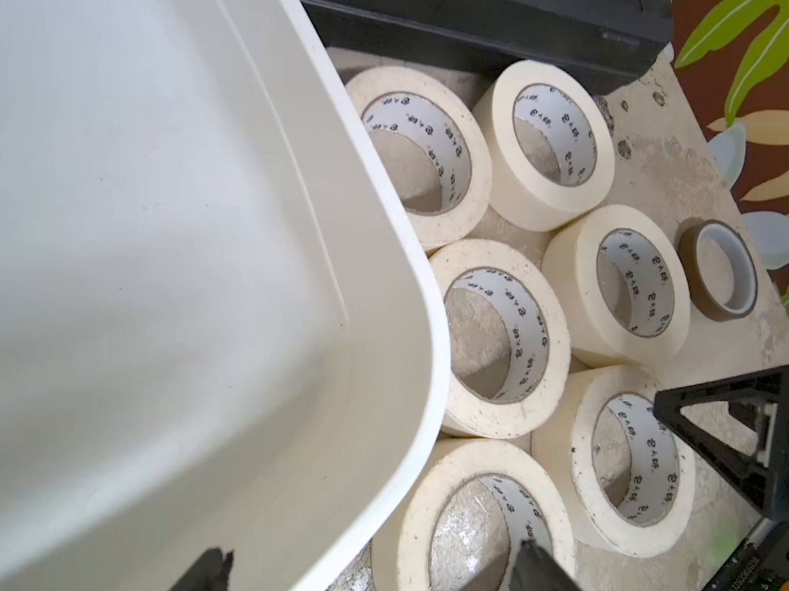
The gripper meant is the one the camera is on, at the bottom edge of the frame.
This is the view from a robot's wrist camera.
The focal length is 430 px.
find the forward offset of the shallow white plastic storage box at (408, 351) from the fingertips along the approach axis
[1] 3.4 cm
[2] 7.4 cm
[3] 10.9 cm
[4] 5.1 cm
[3]
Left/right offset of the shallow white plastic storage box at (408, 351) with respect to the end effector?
1.3 cm right
